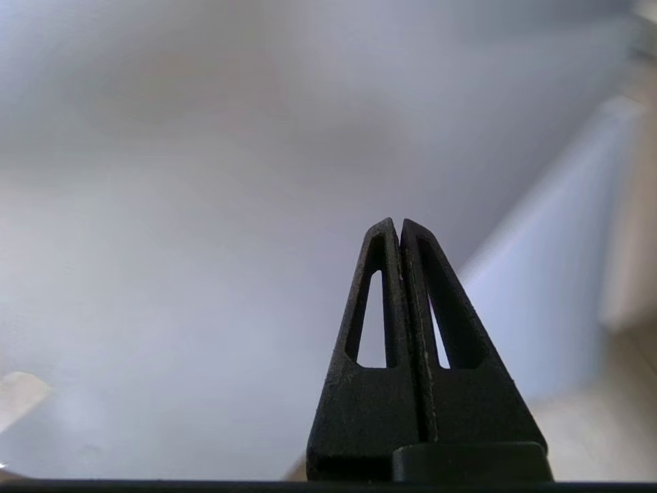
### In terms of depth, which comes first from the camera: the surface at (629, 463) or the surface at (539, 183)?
surface at (539, 183)

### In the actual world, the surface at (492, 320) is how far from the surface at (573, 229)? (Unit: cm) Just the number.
20.9

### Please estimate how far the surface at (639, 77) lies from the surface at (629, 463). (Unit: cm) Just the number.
83.1

